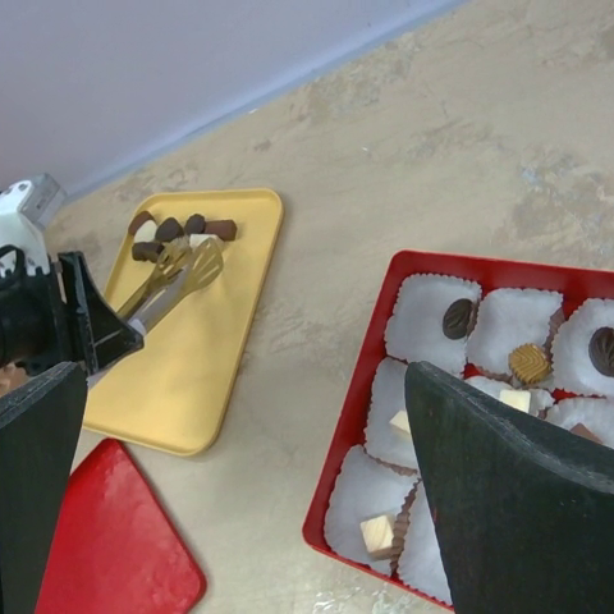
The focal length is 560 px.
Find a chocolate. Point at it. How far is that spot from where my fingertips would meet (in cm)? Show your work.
Where the fingertips would meet: at (243, 373), depth ~ 15.0 cm
Chocolate: at (606, 342), depth ~ 40.4 cm
Forward = object depth - fingertip depth = 40.4 - 15.0 = 25.4 cm
Right of the fingertips ~ 26.4 cm
Down from the fingertips ~ 0.4 cm
Total distance = sqrt(forward**2 + right**2 + down**2) = sqrt(25.4**2 + 26.4**2 + 0.4**2) = 36.6 cm
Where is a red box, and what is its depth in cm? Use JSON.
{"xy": [583, 284], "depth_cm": 41.5}
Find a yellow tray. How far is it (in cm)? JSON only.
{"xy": [157, 402], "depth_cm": 59.7}
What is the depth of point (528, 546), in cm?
8.4
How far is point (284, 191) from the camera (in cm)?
63.2
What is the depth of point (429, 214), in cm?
53.2
